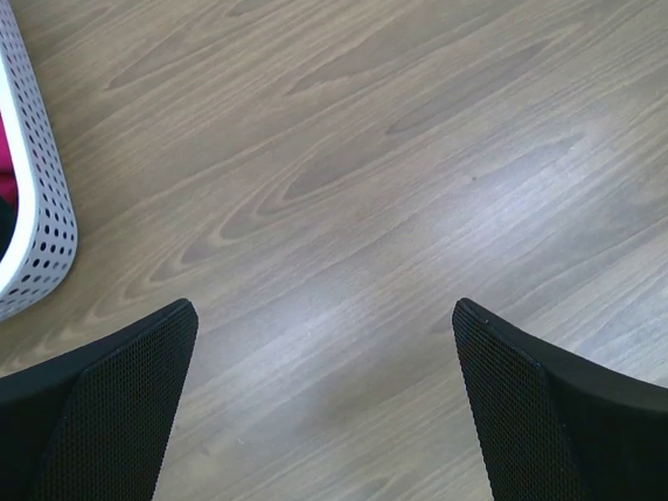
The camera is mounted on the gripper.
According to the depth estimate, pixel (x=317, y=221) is 356 millimeters from the camera.
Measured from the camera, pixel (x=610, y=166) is 350 millimeters away.
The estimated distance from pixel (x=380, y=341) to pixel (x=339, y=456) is 85 millimeters.
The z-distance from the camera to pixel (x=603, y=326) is 325 millimeters.
